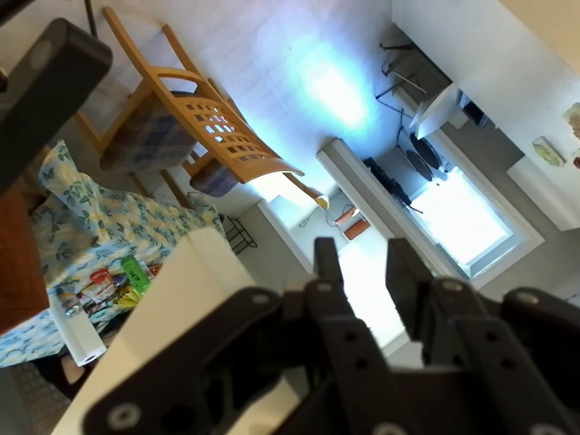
[request] what depth is the surface at (516, 110) at
(in feet) Digits only.
[reply] 9.9
[request] what depth is the surface at (504, 156) at
(in feet) Digits only.
[reply] 16.1
[request] what depth is the surface at (397, 47) at
(in feet) Digits only.
[reply] 13.1
